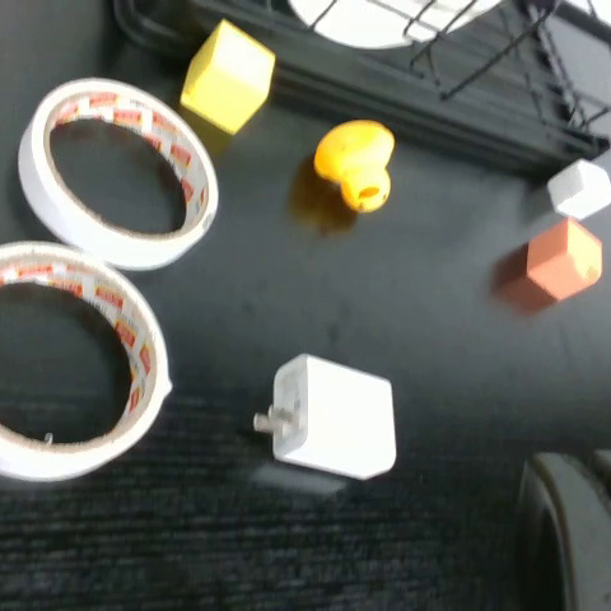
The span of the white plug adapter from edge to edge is 2.4 inches.
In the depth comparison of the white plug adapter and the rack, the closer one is the white plug adapter.
